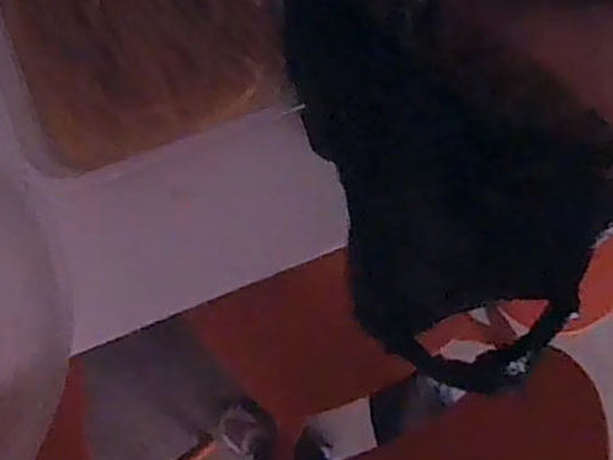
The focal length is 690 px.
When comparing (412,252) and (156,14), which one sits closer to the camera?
(412,252)

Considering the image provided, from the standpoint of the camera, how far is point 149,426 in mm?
1409

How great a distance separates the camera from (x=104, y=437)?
1.354 metres

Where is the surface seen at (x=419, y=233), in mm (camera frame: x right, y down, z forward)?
(74, 0, 464)

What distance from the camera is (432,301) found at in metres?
0.457

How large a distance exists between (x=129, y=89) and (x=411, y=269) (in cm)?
29.1

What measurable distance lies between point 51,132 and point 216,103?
0.140m

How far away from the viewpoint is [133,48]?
57.8cm

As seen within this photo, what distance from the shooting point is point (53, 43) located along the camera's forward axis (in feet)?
1.872

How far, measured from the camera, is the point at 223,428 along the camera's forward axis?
140.8 cm

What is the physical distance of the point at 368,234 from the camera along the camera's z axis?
0.456m

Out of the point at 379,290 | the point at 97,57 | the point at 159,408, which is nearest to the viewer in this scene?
the point at 379,290

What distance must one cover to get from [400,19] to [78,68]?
0.283 meters

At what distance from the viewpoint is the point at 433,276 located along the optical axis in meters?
0.461

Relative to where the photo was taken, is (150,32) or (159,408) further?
(159,408)

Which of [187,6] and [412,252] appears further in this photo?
[187,6]

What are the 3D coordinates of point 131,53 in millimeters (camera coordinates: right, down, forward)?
(-153, -154, 578)

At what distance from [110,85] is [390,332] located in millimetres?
319

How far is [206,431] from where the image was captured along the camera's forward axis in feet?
4.784

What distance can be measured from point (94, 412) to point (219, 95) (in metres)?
0.943

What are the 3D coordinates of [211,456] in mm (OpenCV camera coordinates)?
(-182, 423, 1340)

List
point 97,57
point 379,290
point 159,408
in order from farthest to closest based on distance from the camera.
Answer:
1. point 159,408
2. point 97,57
3. point 379,290

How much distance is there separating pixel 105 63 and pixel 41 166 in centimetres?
10.5
